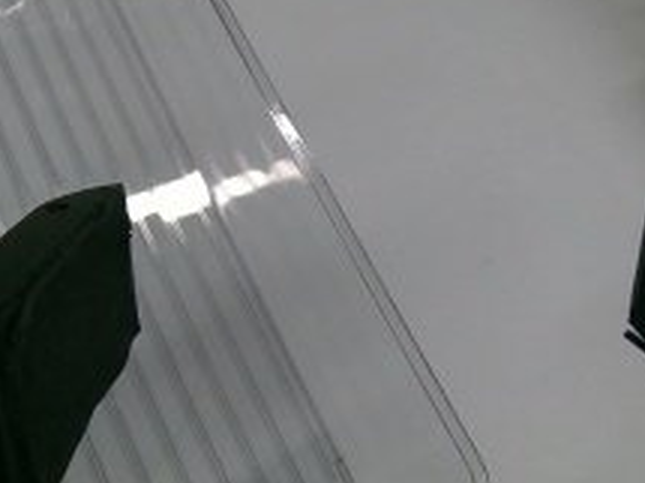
[request] If I'm looking through this camera, how far away is the spot at column 331, row 343? In centimetres, please. Tell me briefly.
[reply] I'd estimate 22.2 centimetres.
[request] Judging by depth only, is the spot at column 496, row 160 nearer to the viewer than the tray at column 46, row 121? Return a boolean.
[reply] False
[request] Estimate the camera's range to the spot at column 163, row 385. In centimetres, please. Tell me briefly.
[reply] Looks like 20.0 centimetres.
[request] What depth does the camera see the spot at column 307, row 331 at? In centimetres, please. Tell me briefly.
[reply] Depth: 22.1 centimetres.
[request] Q: distance between the spot at column 496, row 160 and the tray at column 46, row 121? In centimetres, please. Tell me briefly.
[reply] That's roughly 17.7 centimetres.
[request] In this photo, does the spot at column 517, row 136 lie less than 20 centimetres from the point the shot was taken from? Return a boolean.
[reply] False
